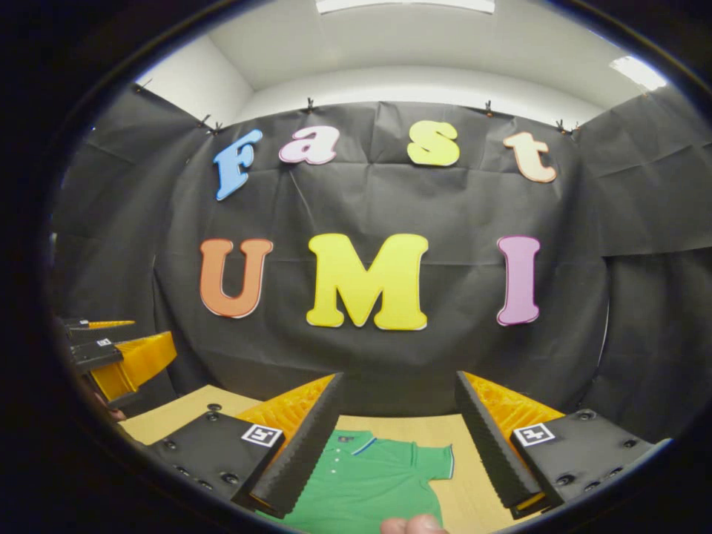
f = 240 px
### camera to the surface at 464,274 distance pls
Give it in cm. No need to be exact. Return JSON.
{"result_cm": 64}

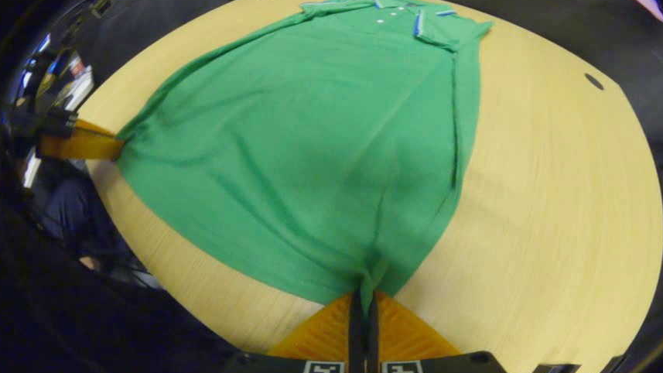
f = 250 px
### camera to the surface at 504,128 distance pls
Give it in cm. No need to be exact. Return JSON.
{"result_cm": 18}

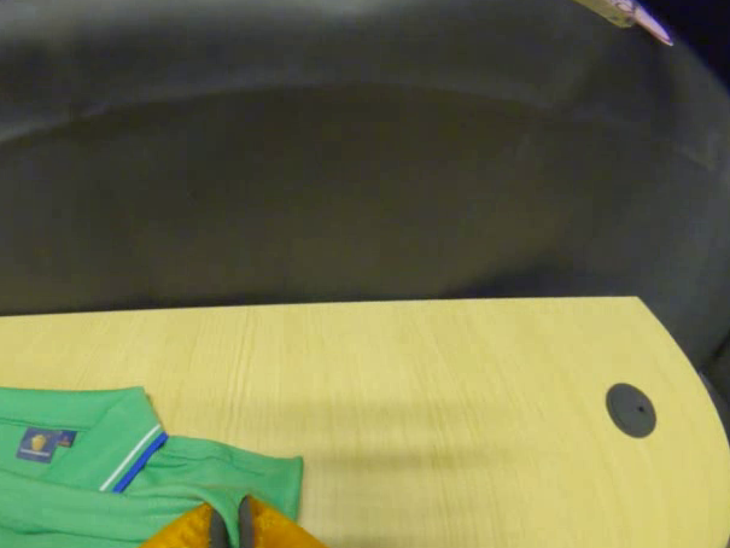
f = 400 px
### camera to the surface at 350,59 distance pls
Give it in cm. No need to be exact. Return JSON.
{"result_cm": 21}

